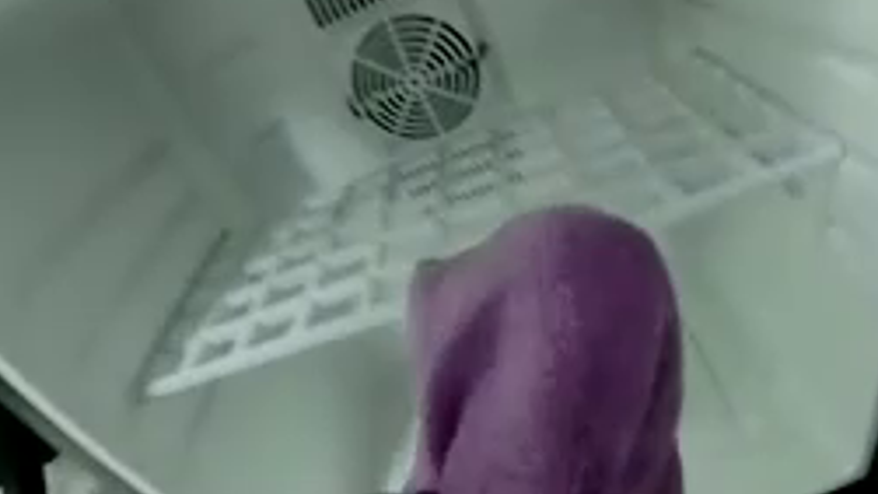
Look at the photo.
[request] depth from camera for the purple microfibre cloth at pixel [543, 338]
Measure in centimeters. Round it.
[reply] 9cm.
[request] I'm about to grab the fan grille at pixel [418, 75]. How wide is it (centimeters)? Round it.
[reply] 8cm.
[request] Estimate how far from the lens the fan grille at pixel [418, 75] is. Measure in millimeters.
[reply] 316mm.
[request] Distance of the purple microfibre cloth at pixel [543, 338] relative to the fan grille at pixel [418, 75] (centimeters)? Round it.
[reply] 26cm.
